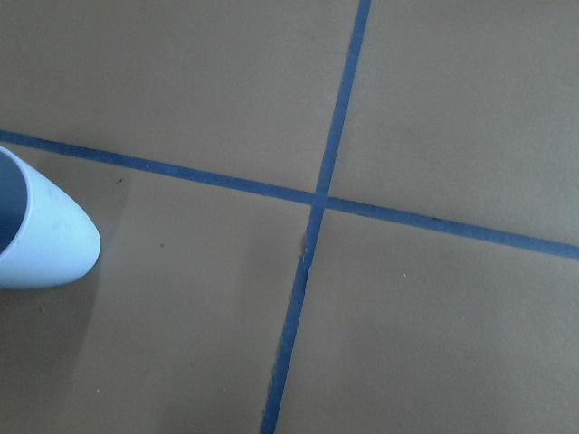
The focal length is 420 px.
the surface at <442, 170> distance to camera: 32.5 cm
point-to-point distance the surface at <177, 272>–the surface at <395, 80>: 23.4 cm
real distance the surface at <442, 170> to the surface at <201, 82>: 21.1 cm
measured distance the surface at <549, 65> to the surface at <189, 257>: 33.0 cm
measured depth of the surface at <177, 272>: 31.4 cm
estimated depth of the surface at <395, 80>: 34.6 cm
